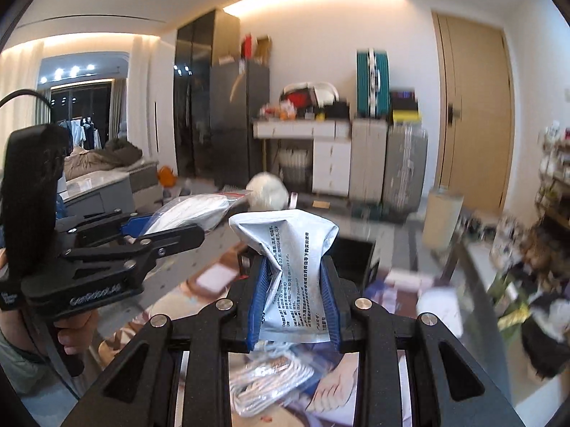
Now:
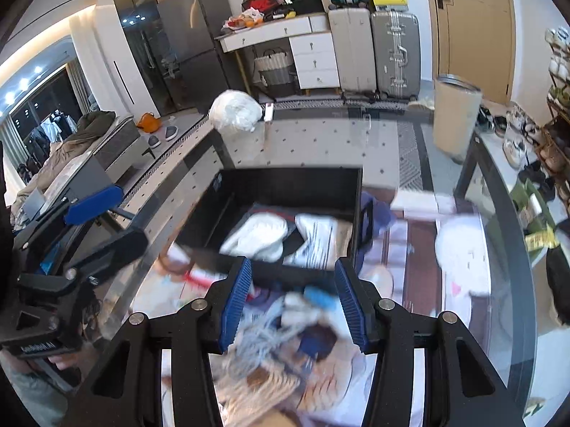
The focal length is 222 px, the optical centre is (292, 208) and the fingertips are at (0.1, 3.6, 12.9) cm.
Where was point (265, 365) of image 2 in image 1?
[287, 355]
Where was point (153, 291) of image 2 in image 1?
[178, 307]
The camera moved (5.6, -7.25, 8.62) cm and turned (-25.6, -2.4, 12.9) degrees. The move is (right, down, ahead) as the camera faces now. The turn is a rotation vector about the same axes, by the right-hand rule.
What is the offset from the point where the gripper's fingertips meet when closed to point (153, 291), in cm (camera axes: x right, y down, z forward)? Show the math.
In image 1: (178, 307)
Lens distortion: large, but it has little effect on this depth
Without the rotation = (178, 307) rotated by (25.6, 2.4, -12.9) degrees = (212, 221)
Shift in y = 221 - 291 = -70 px
Pixels from centre = 221 - 208 = 13 px
Depth = (focal length * move down - pixels from centre * move ahead) / shift = (222 * (-7.25) - 13 * 8.62) / (-70) = (-1609.5 - 112.06) / (-70) = -1721.56 / (-70) = 24.6 cm
Right of the camera: about -19.3 cm
Down from the camera: about 11.6 cm
Offset = (right, down, depth) - fingertips = (-19.3, 11.6, 24.6) - (0.1, 3.6, 12.9) = (-19.4, 8.0, 11.7) cm
Between the fingers? no
